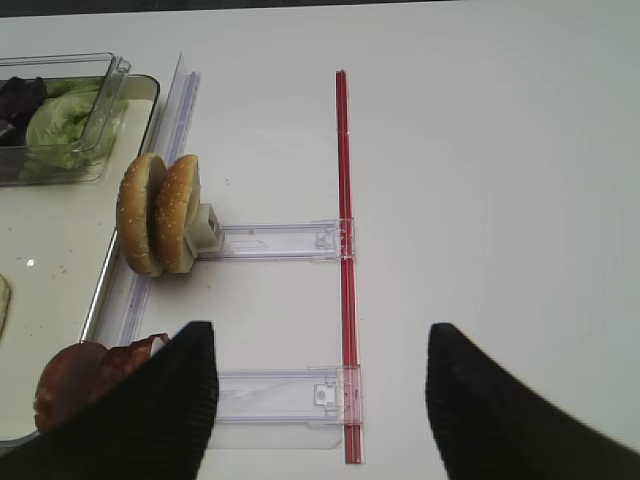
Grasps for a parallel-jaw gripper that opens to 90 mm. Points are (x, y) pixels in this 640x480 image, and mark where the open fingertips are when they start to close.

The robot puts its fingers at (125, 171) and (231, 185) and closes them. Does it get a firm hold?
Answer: Yes

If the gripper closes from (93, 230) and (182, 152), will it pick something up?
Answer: No

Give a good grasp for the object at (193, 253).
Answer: [[106, 205], [223, 211]]

